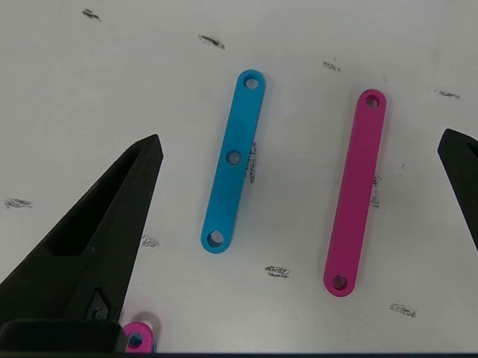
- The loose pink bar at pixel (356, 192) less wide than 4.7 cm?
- Yes.
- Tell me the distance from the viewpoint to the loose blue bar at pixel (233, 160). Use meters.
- 0.230 m.
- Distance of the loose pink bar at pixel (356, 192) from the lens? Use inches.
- 8.7 in.
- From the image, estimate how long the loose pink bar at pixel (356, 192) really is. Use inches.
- 5.0 in.
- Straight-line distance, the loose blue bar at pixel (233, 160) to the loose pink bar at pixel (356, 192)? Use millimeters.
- 78 mm.
